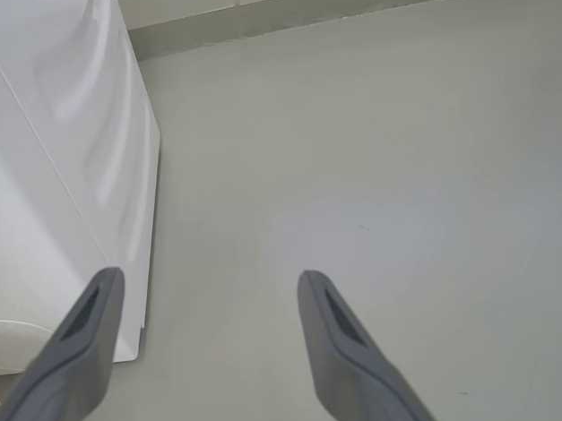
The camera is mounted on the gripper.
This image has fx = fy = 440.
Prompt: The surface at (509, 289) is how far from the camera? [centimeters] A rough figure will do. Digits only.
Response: 46

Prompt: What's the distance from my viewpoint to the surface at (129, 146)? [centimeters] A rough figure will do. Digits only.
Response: 49

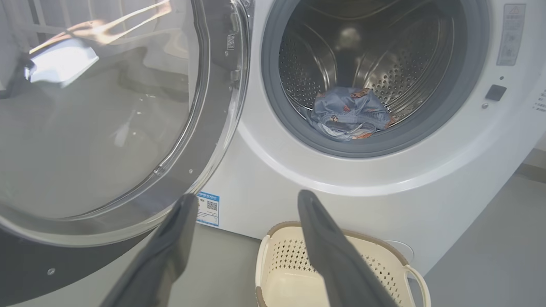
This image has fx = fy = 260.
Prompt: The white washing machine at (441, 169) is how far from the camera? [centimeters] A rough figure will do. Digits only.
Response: 45

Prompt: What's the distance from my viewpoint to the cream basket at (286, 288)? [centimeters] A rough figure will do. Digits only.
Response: 55

